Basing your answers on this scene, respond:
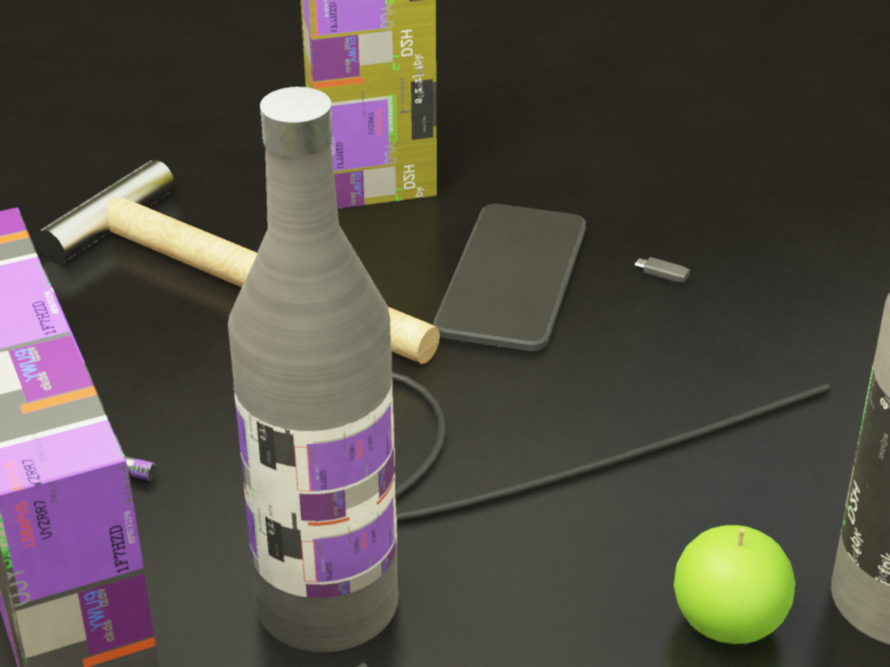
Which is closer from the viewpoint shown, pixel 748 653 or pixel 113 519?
pixel 113 519

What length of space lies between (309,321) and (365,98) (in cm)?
43.4

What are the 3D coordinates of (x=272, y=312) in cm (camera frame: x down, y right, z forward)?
(-0.9, -7.8, 75.2)

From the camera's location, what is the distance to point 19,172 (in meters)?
1.244

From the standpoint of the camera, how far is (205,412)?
102.2 centimetres

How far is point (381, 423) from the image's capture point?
2.623 ft

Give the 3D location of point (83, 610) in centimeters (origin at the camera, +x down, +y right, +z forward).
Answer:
(12.2, -15.9, 73.9)

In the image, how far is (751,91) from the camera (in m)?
1.340

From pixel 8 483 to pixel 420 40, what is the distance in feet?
1.785

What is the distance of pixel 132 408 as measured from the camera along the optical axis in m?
1.025

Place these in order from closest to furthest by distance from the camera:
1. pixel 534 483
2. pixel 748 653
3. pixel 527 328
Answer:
pixel 748 653, pixel 534 483, pixel 527 328

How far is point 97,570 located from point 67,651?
47 mm

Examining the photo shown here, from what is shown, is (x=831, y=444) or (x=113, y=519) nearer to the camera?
(x=113, y=519)

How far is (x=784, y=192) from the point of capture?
4.003 ft

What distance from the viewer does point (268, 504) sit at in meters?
0.814

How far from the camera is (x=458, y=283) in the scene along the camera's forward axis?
1116mm

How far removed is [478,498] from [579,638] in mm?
114
